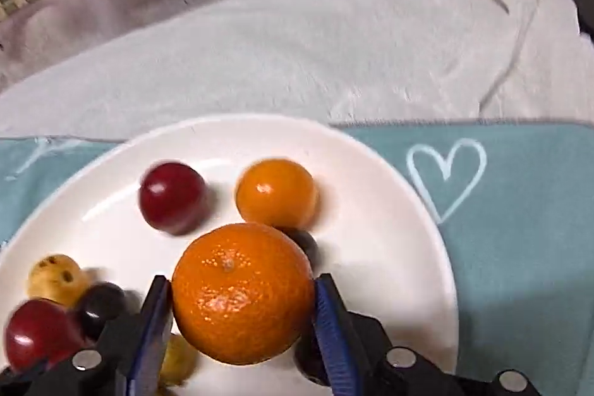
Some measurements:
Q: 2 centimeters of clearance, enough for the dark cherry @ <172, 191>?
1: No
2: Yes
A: 1
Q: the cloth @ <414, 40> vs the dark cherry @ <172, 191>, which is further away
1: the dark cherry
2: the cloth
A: 2
